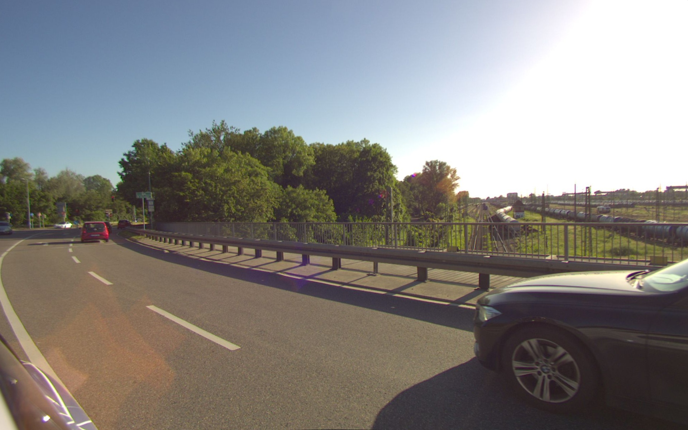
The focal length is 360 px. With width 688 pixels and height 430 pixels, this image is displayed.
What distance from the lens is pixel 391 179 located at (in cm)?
7334

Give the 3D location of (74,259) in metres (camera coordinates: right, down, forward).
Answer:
(-9.68, 1.64, 13.10)

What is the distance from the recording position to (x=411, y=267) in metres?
8.63

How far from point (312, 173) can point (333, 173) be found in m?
4.31

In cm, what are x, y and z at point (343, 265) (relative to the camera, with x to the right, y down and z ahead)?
(13, 132, 945)

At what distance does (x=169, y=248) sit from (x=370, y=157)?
53.0 meters

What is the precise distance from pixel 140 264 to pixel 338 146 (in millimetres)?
61495

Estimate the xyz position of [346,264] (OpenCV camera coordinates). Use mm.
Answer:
(200, 1323, 9566)

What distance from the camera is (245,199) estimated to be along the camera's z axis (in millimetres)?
39528

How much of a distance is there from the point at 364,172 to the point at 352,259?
2312 inches

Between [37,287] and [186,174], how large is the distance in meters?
32.3

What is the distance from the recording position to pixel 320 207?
48.0 metres

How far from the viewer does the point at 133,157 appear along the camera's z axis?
5088 cm

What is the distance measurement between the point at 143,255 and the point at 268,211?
2751 centimetres

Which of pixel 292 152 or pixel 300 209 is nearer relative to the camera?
pixel 300 209

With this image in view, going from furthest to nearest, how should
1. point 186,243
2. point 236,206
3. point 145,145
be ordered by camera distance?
point 145,145 → point 236,206 → point 186,243

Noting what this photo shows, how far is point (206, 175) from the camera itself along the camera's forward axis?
40.9m

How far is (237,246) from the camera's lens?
15580mm

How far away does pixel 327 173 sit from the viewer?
69.9 metres

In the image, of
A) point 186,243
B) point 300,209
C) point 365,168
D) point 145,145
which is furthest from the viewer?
point 365,168

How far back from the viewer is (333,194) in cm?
6694

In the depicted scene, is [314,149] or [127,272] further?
[314,149]

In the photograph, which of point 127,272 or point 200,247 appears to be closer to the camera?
point 127,272
